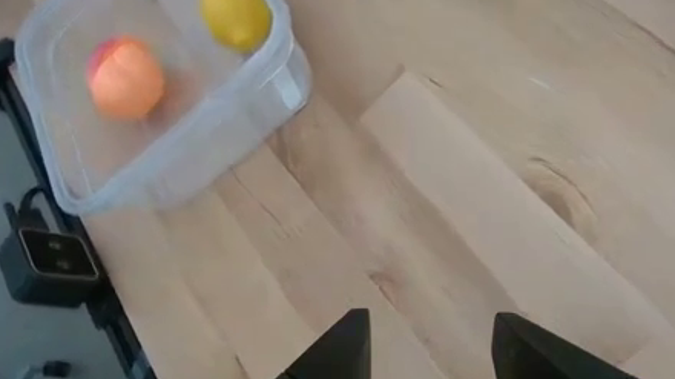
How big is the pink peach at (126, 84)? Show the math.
Physical size ≈ 5.4 cm
Opposite edges: (126, 36), (126, 120)
Size in the image = 120 - 36 = 84 px
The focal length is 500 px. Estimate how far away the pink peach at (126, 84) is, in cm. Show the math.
Distance from the camera = focal length × physical size / size in the image = 500 × 5.4 / 84 = 32.1 cm
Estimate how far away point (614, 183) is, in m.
0.23
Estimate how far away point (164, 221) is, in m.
0.34
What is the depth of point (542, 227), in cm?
24.3
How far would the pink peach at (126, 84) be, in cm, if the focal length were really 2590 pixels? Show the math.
Distance from the camera = focal length × physical size / size in the image = 2590 × 5.4 / 84 = 166.5 cm
